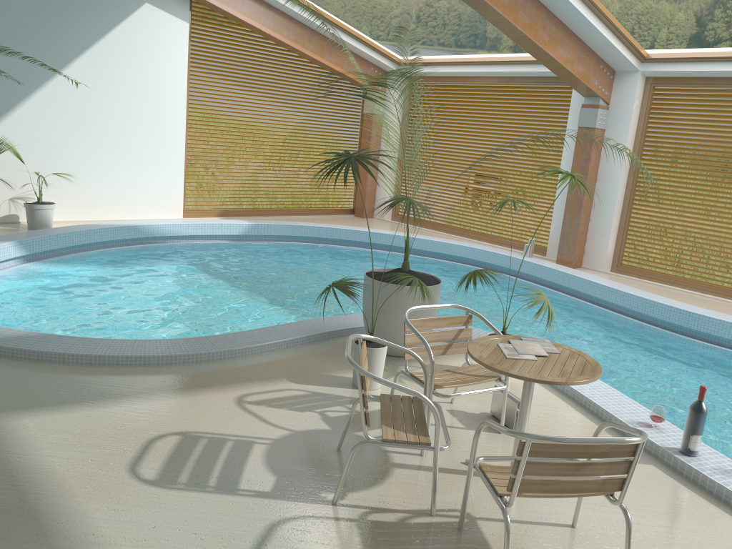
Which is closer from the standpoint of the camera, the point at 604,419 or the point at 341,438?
the point at 341,438

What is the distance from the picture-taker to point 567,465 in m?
2.56

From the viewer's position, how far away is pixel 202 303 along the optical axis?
23.5 feet

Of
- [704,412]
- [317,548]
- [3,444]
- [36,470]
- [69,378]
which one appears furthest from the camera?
[69,378]

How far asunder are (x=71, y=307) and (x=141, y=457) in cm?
377

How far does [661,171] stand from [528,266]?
246 cm

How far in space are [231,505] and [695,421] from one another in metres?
2.72

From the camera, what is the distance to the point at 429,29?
58.1 ft

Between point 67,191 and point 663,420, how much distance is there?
29.2 feet

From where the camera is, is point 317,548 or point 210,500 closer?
point 317,548

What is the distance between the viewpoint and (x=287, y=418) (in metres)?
3.99

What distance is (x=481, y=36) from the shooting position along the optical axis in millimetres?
17437

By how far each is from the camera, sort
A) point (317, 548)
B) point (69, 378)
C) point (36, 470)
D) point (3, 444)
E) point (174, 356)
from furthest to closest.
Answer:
1. point (174, 356)
2. point (69, 378)
3. point (3, 444)
4. point (36, 470)
5. point (317, 548)

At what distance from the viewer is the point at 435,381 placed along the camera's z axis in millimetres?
3862

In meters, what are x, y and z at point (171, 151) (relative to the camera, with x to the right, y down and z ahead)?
(-3.29, -2.09, 10.74)

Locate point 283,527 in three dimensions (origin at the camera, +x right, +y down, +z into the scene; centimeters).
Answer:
(-38, 116, 291)

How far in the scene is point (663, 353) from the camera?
6.98 metres

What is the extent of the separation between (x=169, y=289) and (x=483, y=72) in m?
7.02

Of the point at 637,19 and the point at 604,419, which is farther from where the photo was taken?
the point at 637,19

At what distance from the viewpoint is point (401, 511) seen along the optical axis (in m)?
3.12

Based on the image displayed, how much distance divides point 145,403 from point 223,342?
41.8 inches

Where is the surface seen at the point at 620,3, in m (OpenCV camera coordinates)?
(6.38, -6.77, 15.87)

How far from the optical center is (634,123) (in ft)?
31.4
